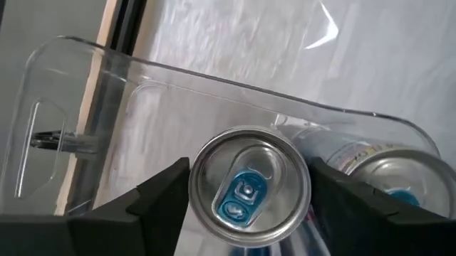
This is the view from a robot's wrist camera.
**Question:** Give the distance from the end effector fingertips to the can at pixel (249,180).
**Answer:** My estimate: 0.9 cm.

